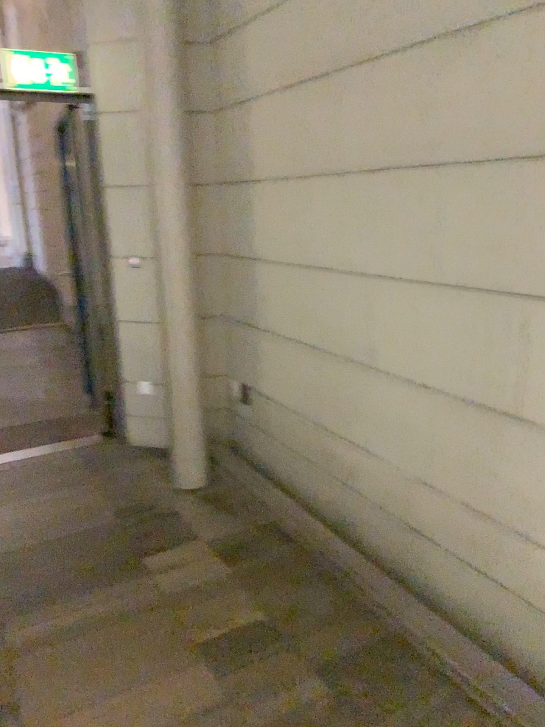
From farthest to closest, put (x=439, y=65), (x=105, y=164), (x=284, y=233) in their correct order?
(x=105, y=164), (x=284, y=233), (x=439, y=65)

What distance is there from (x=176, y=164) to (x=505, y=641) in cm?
247

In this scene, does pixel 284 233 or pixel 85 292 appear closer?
pixel 284 233

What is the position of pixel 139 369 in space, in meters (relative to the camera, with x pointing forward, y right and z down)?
(3.79, -0.83, 0.09)

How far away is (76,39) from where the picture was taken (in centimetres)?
348

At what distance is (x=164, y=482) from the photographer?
11.1 ft

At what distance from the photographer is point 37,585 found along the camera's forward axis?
252 cm

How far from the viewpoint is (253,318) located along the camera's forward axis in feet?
11.1

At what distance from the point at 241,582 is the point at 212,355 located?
66.7 inches

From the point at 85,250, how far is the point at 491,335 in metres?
2.75

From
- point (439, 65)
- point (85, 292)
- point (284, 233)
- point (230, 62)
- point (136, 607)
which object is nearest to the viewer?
point (439, 65)

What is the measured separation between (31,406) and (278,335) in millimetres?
2160

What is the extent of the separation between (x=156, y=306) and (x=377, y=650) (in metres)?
2.01

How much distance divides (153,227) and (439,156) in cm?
167

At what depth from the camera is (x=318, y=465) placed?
304 cm

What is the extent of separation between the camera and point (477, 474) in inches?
83.0

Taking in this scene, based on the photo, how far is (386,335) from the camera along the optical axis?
95.5 inches

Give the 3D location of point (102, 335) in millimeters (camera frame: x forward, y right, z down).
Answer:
(3891, -1091, -132)

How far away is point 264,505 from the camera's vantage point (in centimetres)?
308

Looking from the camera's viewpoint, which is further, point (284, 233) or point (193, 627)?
point (284, 233)

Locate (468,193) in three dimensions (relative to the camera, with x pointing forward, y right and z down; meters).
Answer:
(1.96, 0.64, -0.53)

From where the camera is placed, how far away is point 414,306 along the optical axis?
2.26 meters
